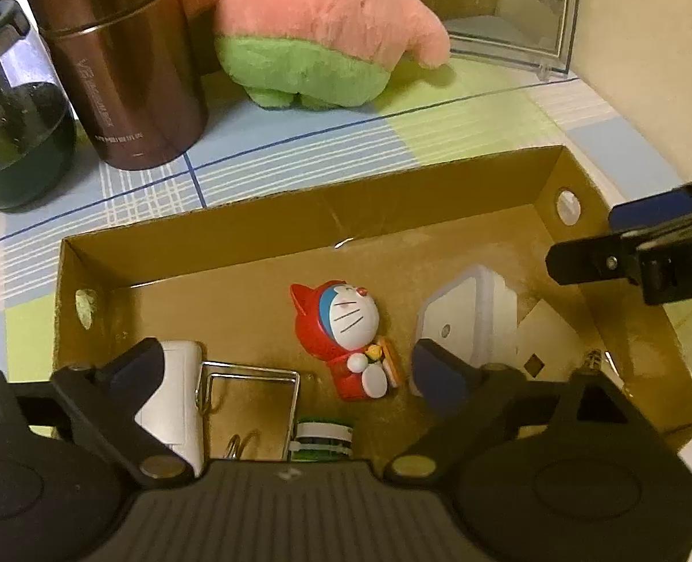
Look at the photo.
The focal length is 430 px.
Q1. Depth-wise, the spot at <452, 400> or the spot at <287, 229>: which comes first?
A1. The spot at <452, 400>.

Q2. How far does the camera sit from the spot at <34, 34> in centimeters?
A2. 21.2 centimetres.

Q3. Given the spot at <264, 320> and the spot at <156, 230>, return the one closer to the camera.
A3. The spot at <156, 230>.

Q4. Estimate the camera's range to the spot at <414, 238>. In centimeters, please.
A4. 29.3 centimetres.

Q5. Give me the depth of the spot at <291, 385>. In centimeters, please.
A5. 24.0 centimetres.

